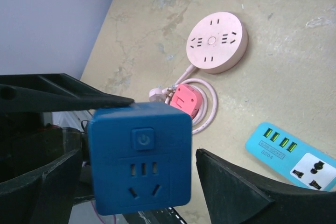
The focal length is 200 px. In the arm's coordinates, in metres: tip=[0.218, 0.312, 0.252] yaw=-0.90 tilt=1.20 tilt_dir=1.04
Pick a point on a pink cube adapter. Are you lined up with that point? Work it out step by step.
Pink cube adapter: at (186, 100)
Where the gripper would land if lowered vertically: (244, 157)
Error right in the picture ≈ -0.077 m
Error up in the picture ≈ 0.103 m
Picture right, in the arm's axes = (cos(yaw), sin(yaw)) = (cos(-0.90), sin(-0.90)) = (0.622, -0.783)
Picture up, in the arm's axes = (-sin(yaw), cos(yaw)) = (0.783, 0.622)
Move = error right × picture right + error up × picture up = -0.077 × (0.622, -0.783) + 0.103 × (0.783, 0.622) = (0.033, 0.124) m
Goal = tip + move = (0.218, 0.312) + (0.033, 0.124) = (0.251, 0.436) m
Distance to move = √(0.033² + 0.124²) = 0.128 m
Lined up (within 0.02 m)? 0.128 ≥ 0.02, so no
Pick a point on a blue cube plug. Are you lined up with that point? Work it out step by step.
Blue cube plug: at (141, 159)
Where the gripper would land if lowered vertically: (244, 157)
Error right in the picture ≈ 0.025 m (measured parallel to the ground, though from here the point appears left of the landing spot)
Error up in the picture ≈ -0.007 m
Picture right, in the arm's axes = (cos(yaw), sin(yaw)) = (cos(-0.90), sin(-0.90)) = (0.622, -0.783)
Picture up, in the arm's axes = (-sin(yaw), cos(yaw)) = (0.783, 0.622)
Move = error right × picture right + error up × picture up = 0.025 × (0.622, -0.783) + (-0.007) × (0.783, 0.622) = (0.010, -0.024) m
Goal = tip + move = (0.218, 0.312) + (0.010, -0.024) = (0.228, 0.288) m
Distance to move = √(0.010² + (-0.024)²) = 0.026 m
Lined up (within 0.02 m)? 0.026 ≥ 0.02, so no
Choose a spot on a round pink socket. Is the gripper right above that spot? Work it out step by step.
Round pink socket: at (216, 42)
Where the gripper would land if lowered vertically: (244, 157)
Error right in the picture ≈ -0.010 m
Error up in the picture ≈ 0.190 m
Picture right, in the arm's axes = (cos(yaw), sin(yaw)) = (cos(-0.90), sin(-0.90)) = (0.622, -0.783)
Picture up, in the arm's axes = (-sin(yaw), cos(yaw)) = (0.783, 0.622)
Move = error right × picture right + error up × picture up = -0.010 × (0.622, -0.783) + 0.190 × (0.783, 0.622) = (0.143, 0.126) m
Goal = tip + move = (0.218, 0.312) + (0.143, 0.126) = (0.361, 0.438) m
Distance to move = √(0.143² + 0.126²) = 0.191 m
Lined up (within 0.02 m)? 0.191 ≥ 0.02, so no
